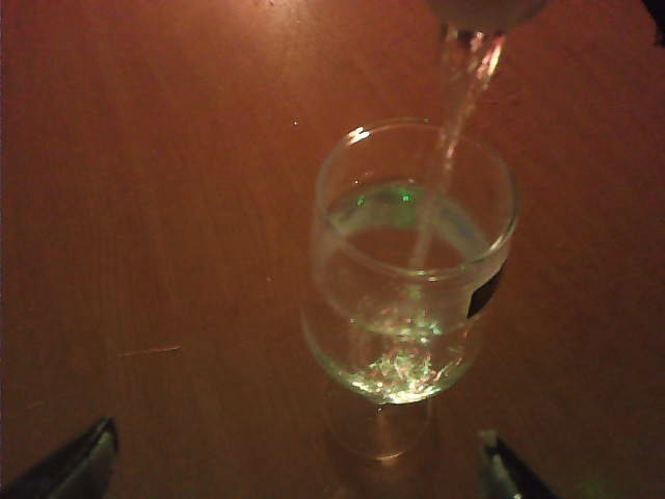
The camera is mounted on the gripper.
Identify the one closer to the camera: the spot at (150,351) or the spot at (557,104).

spot at (150,351)

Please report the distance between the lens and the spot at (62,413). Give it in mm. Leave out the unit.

325

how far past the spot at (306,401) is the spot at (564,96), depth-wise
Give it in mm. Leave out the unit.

154

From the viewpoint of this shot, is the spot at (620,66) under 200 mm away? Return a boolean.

false

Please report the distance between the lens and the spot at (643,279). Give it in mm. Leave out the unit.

366

